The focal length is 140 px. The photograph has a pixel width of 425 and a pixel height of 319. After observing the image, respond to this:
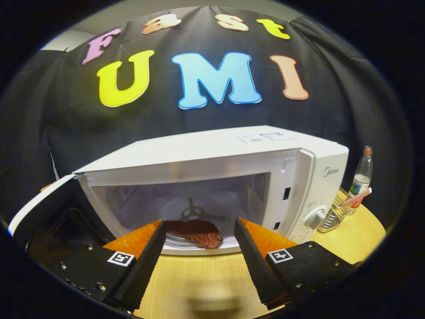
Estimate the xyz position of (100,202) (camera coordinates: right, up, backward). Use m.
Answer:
(-0.176, -0.077, -0.169)

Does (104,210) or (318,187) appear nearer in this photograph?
(318,187)

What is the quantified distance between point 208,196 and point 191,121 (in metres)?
0.34

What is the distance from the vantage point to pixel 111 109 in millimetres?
489

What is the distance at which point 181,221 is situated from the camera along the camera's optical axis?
0.29 meters

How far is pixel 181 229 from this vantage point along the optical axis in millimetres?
263

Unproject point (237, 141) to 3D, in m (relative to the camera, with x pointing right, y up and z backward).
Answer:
(0.035, 0.028, -0.196)

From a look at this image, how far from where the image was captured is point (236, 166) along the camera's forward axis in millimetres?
139

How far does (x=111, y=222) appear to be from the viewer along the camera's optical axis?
0.19 m

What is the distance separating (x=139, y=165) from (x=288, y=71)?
764 millimetres

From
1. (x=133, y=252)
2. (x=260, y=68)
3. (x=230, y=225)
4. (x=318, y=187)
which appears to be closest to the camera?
(x=133, y=252)

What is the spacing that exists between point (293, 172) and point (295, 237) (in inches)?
5.15

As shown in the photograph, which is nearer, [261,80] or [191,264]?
[191,264]

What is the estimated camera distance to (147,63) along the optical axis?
45.3 cm

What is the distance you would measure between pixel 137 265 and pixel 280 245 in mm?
102

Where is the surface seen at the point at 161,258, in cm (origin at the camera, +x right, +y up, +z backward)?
(-10.1, -23.8, -22.1)

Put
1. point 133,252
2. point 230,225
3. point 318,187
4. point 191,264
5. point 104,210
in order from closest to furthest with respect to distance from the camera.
point 133,252 → point 318,187 → point 104,210 → point 191,264 → point 230,225

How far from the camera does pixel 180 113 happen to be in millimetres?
541

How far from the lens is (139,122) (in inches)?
20.74

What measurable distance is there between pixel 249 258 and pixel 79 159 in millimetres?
815

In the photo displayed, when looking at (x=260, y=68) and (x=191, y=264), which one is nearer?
(x=191, y=264)

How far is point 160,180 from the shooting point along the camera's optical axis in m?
0.14

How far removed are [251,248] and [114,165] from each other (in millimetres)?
177
